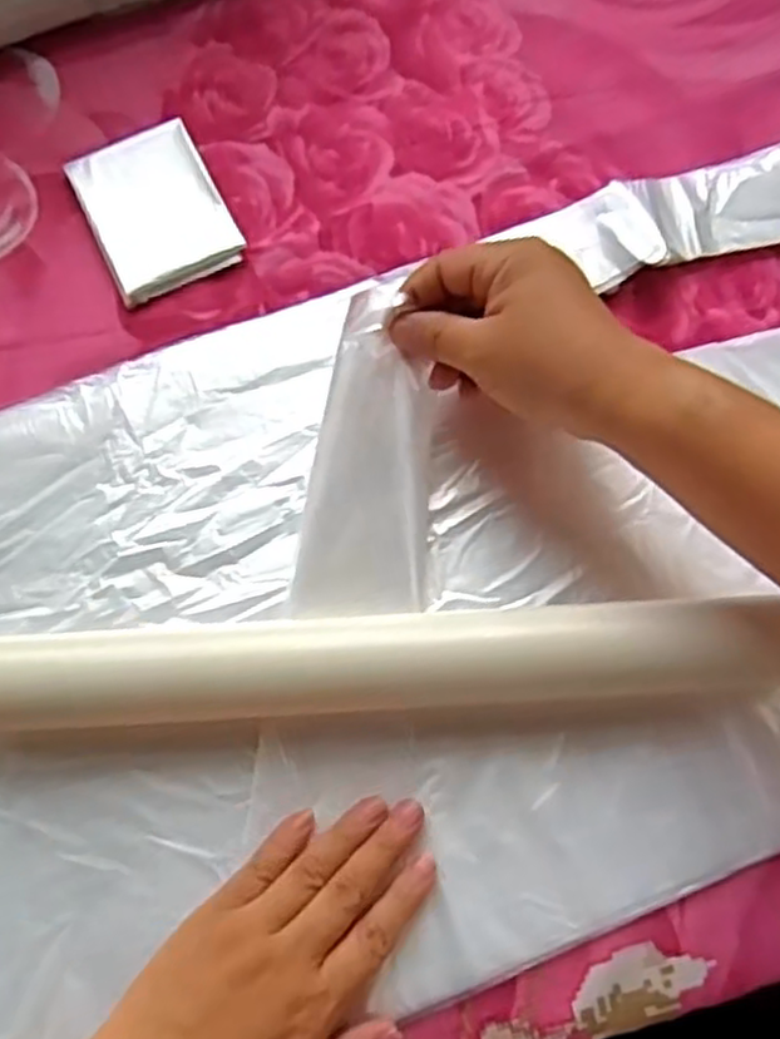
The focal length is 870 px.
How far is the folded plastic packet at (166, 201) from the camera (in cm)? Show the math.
Edges: (122, 139), (188, 285)
Actual size ≈ 8.0 cm
Apparent size = √((188 − 122)² + (285 − 139)²) = 160 px
Distance from the camera = focal length × actual size ÷ apparent size = 870 × 8.0 ÷ 160 = 43.5 cm
